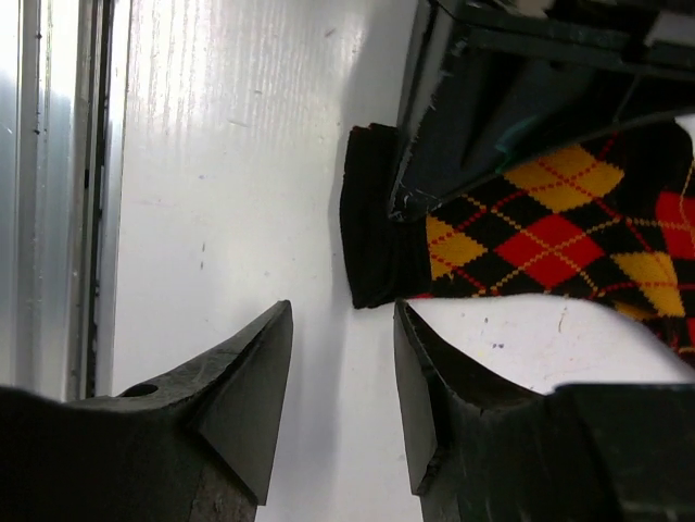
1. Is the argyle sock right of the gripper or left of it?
right
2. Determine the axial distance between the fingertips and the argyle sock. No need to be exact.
about 7 cm
